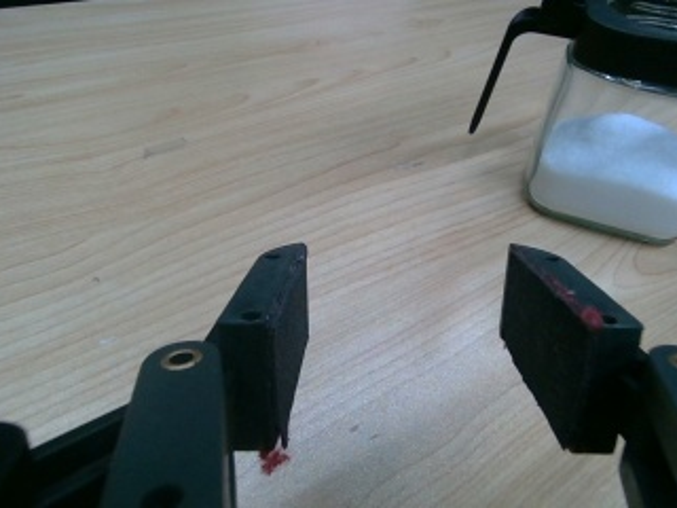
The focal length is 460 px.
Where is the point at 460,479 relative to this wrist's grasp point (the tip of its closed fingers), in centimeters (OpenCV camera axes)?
(1.8, 5.4, 1.0)

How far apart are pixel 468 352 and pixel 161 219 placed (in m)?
0.138

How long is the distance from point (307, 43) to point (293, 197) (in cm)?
19.6

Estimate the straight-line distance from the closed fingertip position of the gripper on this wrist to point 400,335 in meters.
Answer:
0.050

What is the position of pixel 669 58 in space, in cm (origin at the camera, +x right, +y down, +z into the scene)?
(11.0, -6.5, 14.5)

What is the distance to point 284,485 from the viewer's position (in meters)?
0.122

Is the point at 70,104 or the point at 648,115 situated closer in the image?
the point at 648,115

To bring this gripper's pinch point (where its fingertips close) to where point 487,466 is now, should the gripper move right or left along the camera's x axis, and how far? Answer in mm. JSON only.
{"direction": "right", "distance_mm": 26}

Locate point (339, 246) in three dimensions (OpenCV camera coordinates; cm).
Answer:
(0.1, -0.3, 19.0)

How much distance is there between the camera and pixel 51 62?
31.5 centimetres

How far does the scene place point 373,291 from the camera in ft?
0.566

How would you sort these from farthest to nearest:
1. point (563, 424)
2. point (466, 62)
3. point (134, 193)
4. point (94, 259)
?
point (466, 62) > point (134, 193) > point (94, 259) > point (563, 424)

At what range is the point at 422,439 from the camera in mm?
132

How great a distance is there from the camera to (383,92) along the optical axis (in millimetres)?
297

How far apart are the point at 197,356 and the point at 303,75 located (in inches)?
11.00

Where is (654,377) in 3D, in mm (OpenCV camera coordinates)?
(43, 17, 60)

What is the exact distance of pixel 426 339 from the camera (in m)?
0.157

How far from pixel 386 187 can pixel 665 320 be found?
12.7 cm

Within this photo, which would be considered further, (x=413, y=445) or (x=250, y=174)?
(x=250, y=174)

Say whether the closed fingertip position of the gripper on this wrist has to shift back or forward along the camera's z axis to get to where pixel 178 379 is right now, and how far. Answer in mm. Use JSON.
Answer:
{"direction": "back", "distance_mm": 51}

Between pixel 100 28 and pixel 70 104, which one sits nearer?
pixel 70 104

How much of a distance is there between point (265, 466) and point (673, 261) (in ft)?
0.593

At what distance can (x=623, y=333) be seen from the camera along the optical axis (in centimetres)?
6.6

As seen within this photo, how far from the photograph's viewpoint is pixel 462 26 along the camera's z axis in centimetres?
39.8

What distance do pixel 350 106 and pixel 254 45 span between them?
0.119 metres

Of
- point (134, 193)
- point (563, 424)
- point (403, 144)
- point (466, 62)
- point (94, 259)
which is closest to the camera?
point (563, 424)

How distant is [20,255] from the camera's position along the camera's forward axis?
18.4cm
